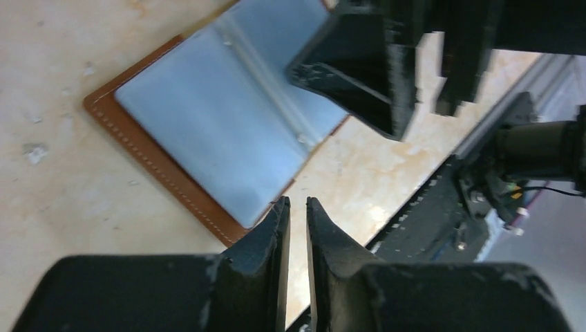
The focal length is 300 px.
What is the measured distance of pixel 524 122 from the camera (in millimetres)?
369

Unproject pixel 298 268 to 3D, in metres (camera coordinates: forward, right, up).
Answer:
(0.201, 0.000, -0.069)

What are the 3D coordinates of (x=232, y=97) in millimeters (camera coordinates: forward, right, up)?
(165, -36, 38)

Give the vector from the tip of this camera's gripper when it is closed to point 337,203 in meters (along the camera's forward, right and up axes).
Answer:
(0.070, 0.029, -0.008)

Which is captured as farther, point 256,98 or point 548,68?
point 548,68

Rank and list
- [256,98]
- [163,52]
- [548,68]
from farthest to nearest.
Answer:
[548,68], [256,98], [163,52]

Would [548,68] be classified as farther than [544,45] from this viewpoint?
Yes

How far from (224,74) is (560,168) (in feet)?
1.068

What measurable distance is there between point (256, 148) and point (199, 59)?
0.184ft

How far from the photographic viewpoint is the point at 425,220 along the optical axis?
0.276m

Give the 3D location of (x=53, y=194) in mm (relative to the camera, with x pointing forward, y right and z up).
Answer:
(129, -107, -12)

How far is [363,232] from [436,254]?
3.87 inches

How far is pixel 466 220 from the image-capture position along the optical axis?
307mm

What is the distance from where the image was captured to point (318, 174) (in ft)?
0.687

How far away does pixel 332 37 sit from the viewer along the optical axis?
0.434ft

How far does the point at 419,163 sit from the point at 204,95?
201 mm

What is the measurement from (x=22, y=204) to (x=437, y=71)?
1.028ft

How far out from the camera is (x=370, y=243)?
0.240m

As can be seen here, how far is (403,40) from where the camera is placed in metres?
0.095

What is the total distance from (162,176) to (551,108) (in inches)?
21.34

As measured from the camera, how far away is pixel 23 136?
0.404 ft

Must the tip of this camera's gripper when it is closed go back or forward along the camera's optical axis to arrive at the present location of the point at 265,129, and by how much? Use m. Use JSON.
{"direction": "forward", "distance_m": 0.028}

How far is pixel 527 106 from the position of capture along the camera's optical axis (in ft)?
1.234

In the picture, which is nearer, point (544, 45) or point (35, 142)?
point (544, 45)

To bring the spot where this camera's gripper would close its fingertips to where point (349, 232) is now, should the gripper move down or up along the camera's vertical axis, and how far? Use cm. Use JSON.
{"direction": "down", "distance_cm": 3.1}

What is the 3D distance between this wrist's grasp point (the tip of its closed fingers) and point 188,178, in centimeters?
5.8

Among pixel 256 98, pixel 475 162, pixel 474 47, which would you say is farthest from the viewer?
pixel 475 162
